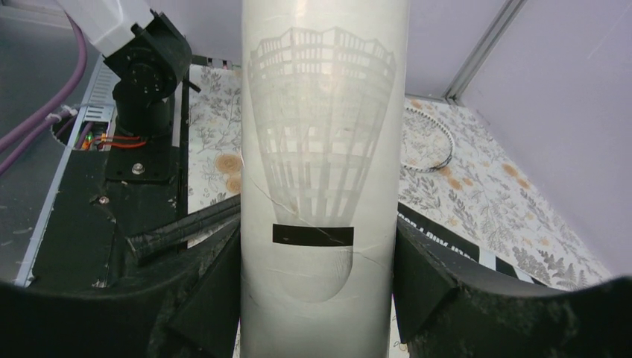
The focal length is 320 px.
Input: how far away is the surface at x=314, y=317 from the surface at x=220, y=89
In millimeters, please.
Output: Roughly 545 millimeters.
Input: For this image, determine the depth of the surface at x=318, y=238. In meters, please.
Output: 0.100 meters or so.
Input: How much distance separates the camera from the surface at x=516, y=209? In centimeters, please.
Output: 61.4 centimeters, roughly.
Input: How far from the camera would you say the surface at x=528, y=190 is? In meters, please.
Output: The depth is 0.677 meters.
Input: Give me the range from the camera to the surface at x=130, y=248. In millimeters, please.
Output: It's 316 millimeters away.
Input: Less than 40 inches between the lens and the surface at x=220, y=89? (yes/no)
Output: Yes.
